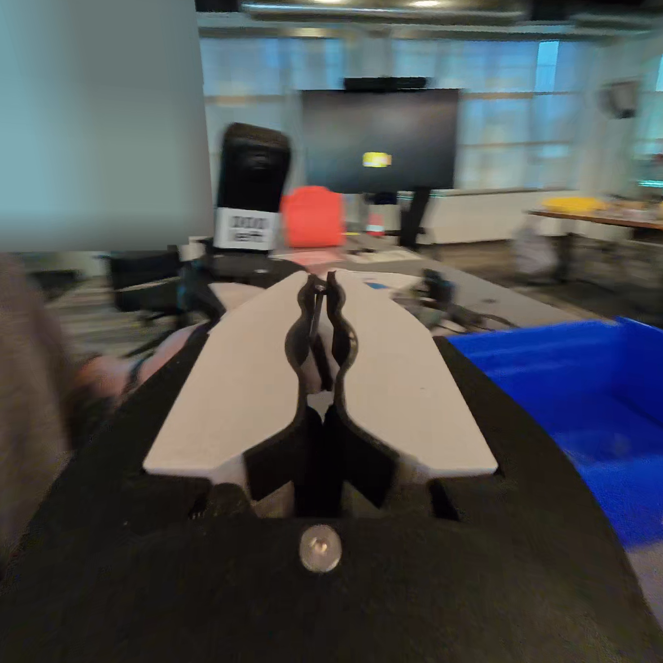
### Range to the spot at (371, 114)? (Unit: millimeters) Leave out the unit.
3353

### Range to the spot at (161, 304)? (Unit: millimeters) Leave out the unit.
1849

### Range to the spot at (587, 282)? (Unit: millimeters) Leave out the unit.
3480

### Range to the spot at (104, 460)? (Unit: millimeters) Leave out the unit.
66

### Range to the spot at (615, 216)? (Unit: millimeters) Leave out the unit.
2547

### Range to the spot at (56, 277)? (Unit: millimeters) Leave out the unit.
4176

